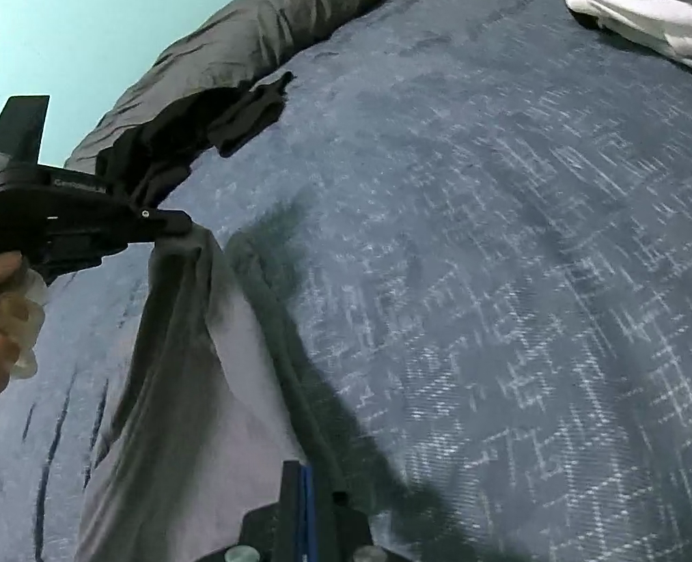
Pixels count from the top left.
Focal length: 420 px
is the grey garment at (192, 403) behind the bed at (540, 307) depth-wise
Yes
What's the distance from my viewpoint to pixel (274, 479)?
15.4 cm
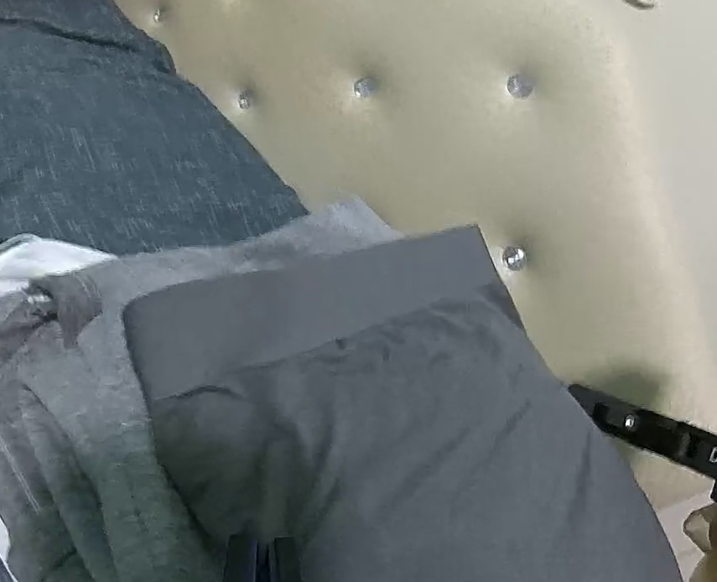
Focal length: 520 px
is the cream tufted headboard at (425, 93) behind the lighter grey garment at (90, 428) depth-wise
Yes
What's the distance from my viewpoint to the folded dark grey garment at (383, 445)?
14.7 cm
